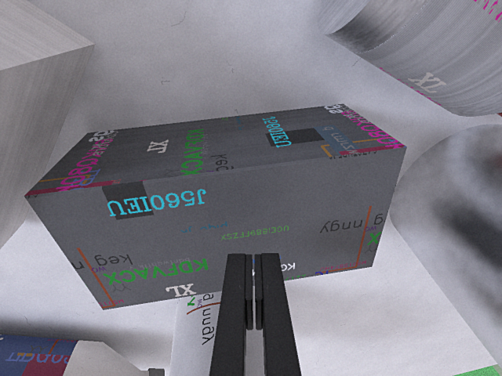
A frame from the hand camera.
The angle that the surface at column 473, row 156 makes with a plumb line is 4°.
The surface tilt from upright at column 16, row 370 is 6°.
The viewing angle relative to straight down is 35°.
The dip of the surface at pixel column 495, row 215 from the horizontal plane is 87°.
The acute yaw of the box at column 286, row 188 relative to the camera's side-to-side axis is 4°.
